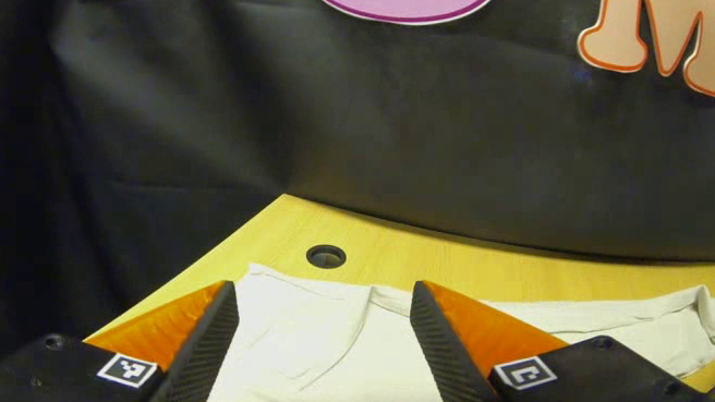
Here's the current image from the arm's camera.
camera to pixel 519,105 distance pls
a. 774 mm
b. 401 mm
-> b
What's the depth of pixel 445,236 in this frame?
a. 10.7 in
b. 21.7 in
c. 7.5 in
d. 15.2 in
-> b
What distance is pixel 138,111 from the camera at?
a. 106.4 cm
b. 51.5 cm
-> b
